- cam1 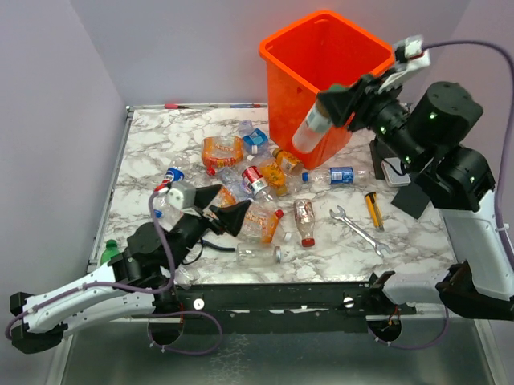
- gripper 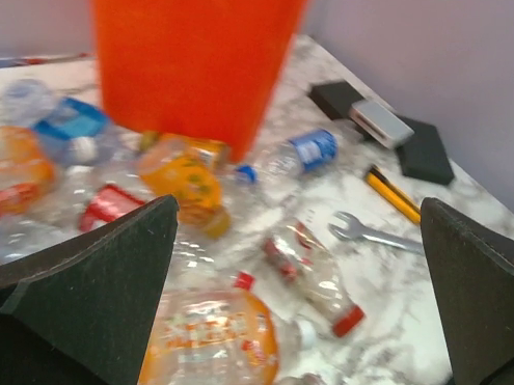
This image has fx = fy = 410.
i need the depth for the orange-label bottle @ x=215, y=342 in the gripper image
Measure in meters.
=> about 0.363 m
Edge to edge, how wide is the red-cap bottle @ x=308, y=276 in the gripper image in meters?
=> about 0.060 m
